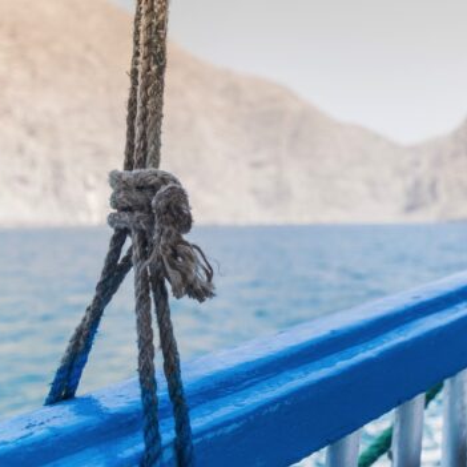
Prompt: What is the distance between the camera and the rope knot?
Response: about 86.3 cm

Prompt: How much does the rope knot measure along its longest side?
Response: about 14.2 cm

